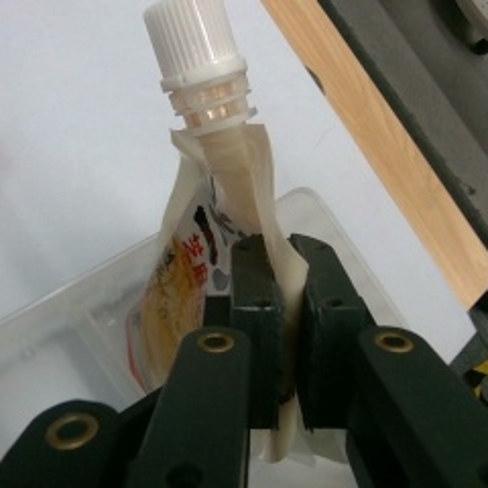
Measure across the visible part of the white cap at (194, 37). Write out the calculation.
Actual size: about 1.6 cm
Endpoints: (156, 48), (230, 28)
Apparent size = sqrt((230 - 156)^2 + (48 - 28)^2) = 77 px
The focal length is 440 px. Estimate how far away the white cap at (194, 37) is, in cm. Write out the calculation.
Distance from the camera = focal length * actual size / apparent size = 440 * 1.6 / 77 = 9.1 cm
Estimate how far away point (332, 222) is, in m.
0.221
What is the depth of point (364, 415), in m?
0.073
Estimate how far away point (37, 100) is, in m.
0.272
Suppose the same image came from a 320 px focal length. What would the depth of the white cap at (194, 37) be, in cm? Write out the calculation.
Distance from the camera = focal length * actual size / apparent size = 320 * 1.6 / 77 = 6.6 cm
